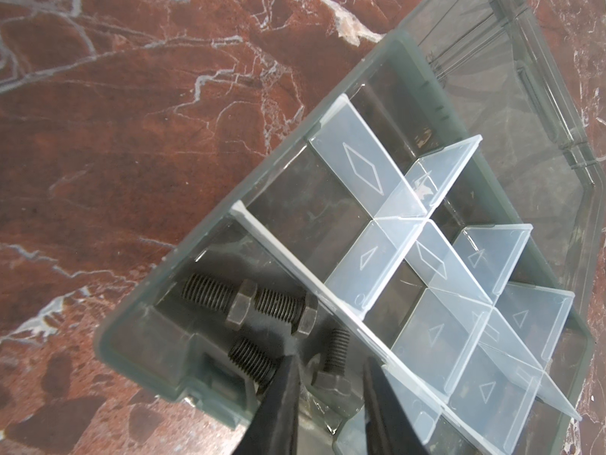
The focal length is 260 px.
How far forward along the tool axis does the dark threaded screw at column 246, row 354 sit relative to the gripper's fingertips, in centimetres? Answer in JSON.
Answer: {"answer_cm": 3.2}
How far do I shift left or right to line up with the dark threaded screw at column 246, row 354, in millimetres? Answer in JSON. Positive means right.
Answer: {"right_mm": -46}
